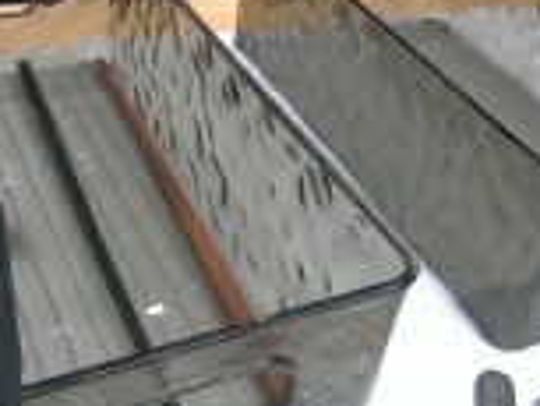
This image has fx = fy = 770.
nearest pick (the spot at [478, 252], the spot at [365, 383]) - The spot at [365, 383].
3D dist the spot at [435, 199] to the spot at [132, 178] - 0.128m.
depth margin the spot at [294, 65] over the spot at [517, 326] - 0.113m.
